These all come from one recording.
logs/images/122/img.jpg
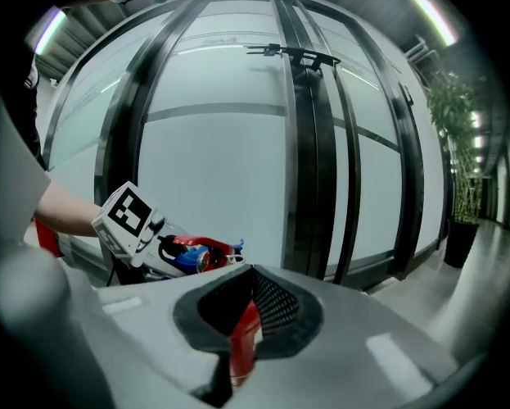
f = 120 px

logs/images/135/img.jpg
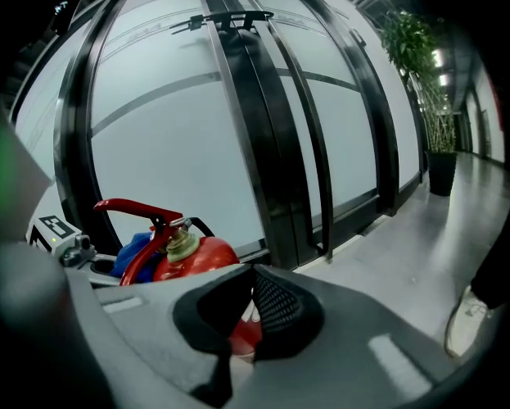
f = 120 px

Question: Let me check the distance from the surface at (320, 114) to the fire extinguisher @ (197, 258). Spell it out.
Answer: Sixty-five centimetres.

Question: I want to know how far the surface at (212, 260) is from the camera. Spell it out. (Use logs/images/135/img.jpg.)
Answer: Fourteen centimetres.

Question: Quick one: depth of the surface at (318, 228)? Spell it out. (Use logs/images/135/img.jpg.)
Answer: Fifty-one centimetres.

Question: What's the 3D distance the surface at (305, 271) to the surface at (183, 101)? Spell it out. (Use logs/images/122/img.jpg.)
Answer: Eighty-six centimetres.

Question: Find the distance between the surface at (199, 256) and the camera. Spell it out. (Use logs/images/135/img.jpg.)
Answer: Fourteen centimetres.

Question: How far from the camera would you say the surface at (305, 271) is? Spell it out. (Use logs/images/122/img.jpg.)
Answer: Forty-five centimetres.

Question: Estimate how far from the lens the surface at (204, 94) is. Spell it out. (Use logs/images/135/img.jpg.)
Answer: Thirty-two centimetres.

